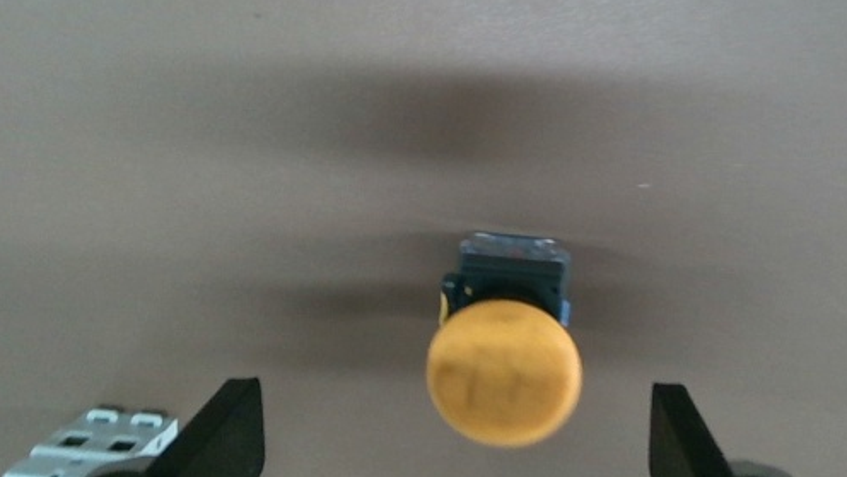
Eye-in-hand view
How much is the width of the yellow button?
38 millimeters
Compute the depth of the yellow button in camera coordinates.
162 millimeters
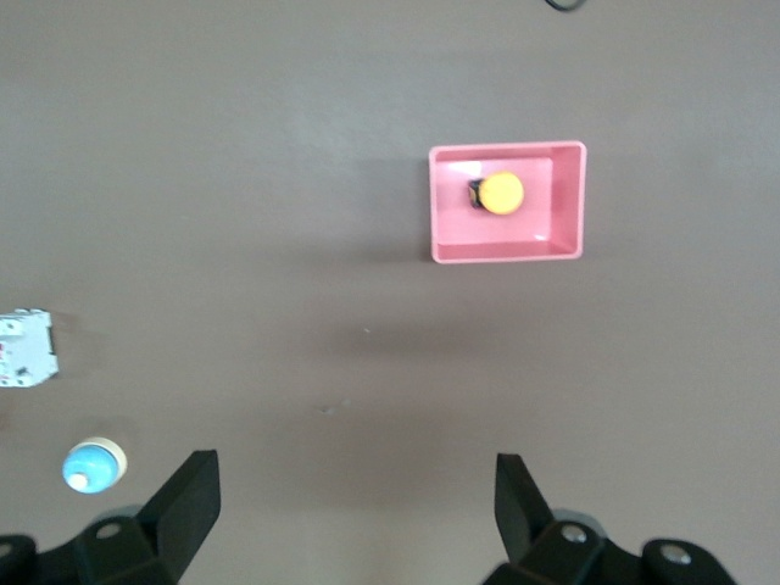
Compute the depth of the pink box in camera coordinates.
523 millimeters
